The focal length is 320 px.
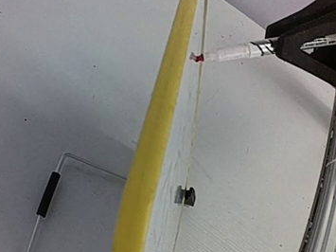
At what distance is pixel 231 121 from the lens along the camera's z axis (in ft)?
1.702

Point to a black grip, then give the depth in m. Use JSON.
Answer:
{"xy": [48, 194], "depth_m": 0.337}

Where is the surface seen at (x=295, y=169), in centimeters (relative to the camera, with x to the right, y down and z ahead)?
(21.9, 7.3, 52.0)

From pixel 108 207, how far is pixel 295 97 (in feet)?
1.517

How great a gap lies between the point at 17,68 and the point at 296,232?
1.565ft

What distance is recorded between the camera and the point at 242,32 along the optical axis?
698mm

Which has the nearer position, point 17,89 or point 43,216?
point 43,216

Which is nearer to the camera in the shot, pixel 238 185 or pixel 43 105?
pixel 43 105

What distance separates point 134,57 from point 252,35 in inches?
12.87

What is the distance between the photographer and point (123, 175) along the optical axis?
39.2cm

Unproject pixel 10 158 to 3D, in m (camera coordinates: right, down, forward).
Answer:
(-0.184, 0.039, 0.345)

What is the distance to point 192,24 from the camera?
0.095 m

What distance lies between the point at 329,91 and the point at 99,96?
56.5cm

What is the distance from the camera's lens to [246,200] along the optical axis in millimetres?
444

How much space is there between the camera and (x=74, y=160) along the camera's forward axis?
377 millimetres

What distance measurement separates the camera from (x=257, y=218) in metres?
0.434

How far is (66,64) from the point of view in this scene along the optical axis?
1.496ft

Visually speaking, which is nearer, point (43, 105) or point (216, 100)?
point (43, 105)
